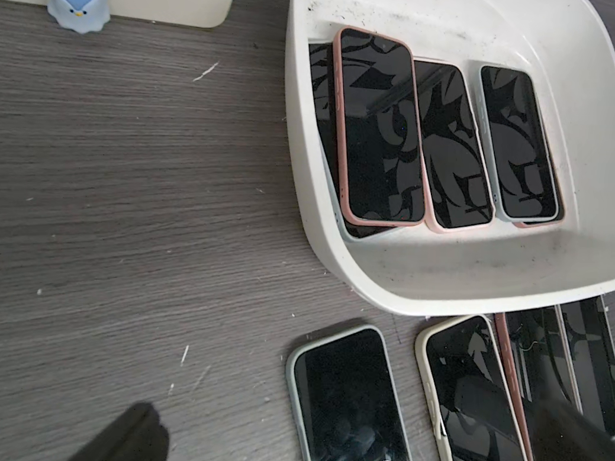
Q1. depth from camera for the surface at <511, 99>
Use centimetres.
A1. 37.1

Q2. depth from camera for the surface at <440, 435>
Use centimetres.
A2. 29.5

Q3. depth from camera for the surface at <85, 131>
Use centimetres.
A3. 24.2

